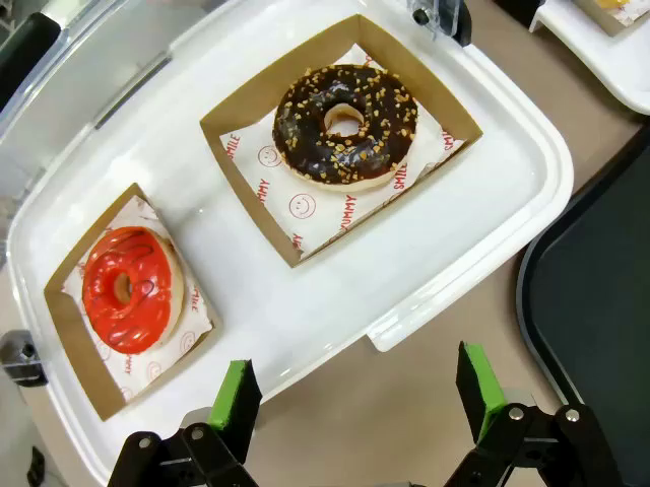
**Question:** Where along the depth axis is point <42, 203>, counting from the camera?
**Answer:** 0.301m

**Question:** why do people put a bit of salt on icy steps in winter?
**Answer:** salt lowers the freezing point of water, so it helps the ice melt.

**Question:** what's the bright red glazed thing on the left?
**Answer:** a donut

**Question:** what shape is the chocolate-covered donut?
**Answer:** it's a round ring with a hole in the middle.

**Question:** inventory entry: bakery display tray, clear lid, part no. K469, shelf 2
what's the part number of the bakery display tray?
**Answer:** K469

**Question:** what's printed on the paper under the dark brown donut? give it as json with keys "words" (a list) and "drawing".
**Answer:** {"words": ["yummy", "smile"], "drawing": "smiley face"}

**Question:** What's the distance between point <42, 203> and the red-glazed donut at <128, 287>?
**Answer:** 0.175m

